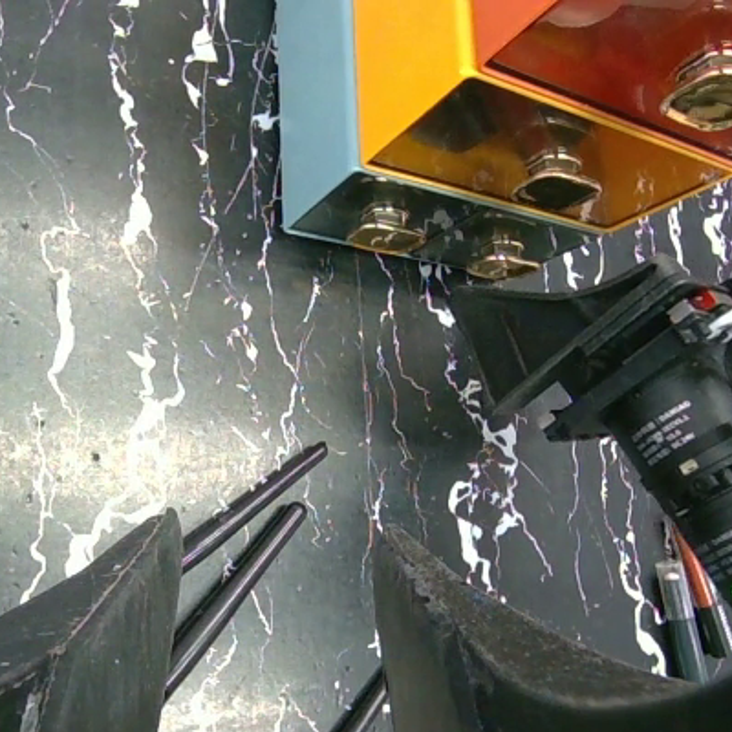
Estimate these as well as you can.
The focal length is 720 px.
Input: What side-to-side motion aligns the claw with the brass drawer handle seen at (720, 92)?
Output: Right 15.4 centimetres.
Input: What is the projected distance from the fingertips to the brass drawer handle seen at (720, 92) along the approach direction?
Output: 17.4 centimetres.
